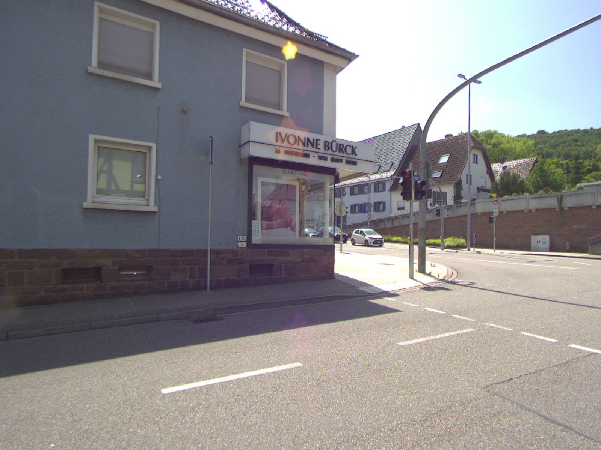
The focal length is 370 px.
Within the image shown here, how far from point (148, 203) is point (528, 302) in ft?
27.4

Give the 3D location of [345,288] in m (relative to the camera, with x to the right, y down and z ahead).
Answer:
(1.09, 1.47, 8.90)

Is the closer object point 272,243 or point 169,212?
point 169,212

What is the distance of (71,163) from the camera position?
297 inches

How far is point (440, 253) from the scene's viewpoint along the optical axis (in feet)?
71.2

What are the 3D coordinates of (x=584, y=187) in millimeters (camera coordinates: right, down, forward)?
(22405, -2828, 28725)

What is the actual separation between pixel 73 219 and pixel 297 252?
17.4ft

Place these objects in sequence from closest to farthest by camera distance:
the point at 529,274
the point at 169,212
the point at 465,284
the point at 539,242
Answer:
1. the point at 169,212
2. the point at 465,284
3. the point at 529,274
4. the point at 539,242

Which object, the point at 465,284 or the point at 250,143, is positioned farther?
the point at 465,284

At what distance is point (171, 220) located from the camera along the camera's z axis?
8.57 metres

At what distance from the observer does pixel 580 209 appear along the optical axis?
2920 cm

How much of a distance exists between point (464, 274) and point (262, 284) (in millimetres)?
6810

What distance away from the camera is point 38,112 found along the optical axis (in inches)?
288

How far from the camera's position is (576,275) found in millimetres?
11873

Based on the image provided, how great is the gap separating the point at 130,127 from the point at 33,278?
348 centimetres

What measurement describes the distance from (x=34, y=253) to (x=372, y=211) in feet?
166

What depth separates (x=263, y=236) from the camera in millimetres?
10146

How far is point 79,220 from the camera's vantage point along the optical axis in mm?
7615

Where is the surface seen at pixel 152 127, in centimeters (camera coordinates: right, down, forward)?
(-333, -211, 841)

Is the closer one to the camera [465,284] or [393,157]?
[465,284]

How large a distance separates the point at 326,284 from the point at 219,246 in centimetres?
283

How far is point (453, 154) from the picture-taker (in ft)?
153

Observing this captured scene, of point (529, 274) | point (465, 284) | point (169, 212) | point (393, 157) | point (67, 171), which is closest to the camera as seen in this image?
point (67, 171)
